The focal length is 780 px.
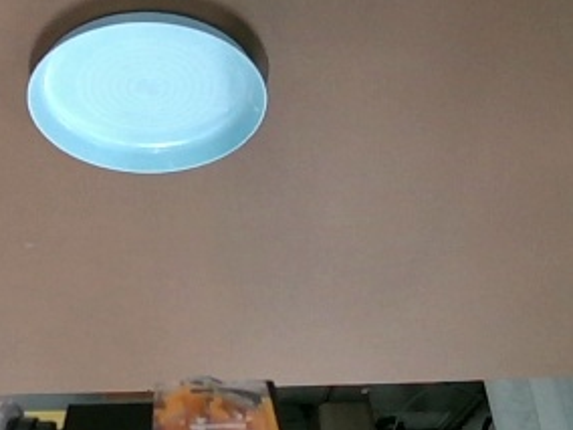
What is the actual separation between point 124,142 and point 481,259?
18.11 inches

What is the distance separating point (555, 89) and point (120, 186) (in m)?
0.39

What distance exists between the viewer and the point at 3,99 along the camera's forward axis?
0.61 metres

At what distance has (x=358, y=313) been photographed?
41.24 inches

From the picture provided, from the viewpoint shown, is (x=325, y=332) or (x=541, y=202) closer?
(x=541, y=202)

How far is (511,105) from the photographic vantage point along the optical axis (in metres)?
0.68

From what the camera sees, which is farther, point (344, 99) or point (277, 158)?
point (277, 158)

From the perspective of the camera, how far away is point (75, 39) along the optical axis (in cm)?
54.2

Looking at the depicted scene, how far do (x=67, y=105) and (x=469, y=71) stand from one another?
1.051 feet

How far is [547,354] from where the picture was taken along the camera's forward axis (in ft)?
4.03

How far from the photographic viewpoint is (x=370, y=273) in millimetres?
946

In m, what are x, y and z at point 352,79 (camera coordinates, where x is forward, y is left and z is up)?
(0.631, -0.050, 0.108)

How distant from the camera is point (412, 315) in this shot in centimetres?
106.5

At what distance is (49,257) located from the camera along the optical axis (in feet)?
2.80

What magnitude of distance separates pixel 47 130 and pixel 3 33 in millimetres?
100

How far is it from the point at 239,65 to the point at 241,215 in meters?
0.25

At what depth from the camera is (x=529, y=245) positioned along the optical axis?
912 millimetres

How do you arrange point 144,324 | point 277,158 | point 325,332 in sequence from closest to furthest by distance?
point 277,158 → point 144,324 → point 325,332

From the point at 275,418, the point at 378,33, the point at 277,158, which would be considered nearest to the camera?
the point at 275,418

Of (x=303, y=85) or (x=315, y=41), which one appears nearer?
(x=315, y=41)

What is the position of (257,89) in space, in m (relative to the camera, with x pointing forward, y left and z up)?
(0.611, 0.024, 0.098)

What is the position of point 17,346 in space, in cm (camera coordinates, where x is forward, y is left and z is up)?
(107.6, 38.3, -18.8)

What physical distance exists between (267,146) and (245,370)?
0.59m
